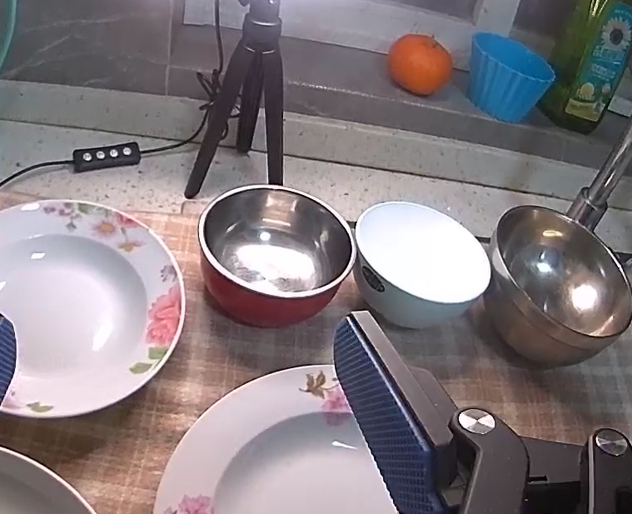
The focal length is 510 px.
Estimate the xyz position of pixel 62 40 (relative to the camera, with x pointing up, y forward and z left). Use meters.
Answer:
(0.225, 0.449, 0.257)

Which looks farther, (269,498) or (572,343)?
(572,343)

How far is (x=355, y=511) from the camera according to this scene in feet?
0.956

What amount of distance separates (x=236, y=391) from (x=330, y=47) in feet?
1.469

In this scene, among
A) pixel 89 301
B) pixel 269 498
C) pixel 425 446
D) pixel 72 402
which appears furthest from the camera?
pixel 89 301

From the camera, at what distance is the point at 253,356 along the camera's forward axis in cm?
35.0

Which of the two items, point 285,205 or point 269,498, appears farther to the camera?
point 285,205

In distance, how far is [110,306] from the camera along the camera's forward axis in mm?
340

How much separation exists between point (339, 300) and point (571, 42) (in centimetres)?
45.2

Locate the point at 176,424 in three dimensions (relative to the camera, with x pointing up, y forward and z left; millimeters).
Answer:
(-107, 301, 81)

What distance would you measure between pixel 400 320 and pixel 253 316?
4.09 inches

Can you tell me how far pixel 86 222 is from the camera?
0.356m

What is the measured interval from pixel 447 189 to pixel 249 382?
1.256ft

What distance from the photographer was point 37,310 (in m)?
0.320

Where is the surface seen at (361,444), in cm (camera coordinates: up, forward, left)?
(-12.2, 32.1, -3.5)

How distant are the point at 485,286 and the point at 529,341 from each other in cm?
5.9

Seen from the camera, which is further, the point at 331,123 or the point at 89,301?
the point at 331,123

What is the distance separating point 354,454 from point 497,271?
0.169 metres

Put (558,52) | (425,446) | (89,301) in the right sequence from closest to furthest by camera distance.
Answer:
(425,446) → (89,301) → (558,52)

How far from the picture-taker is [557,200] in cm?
64.3

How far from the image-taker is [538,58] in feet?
1.860

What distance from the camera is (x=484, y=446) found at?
7.8cm

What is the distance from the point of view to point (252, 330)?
36.3 cm
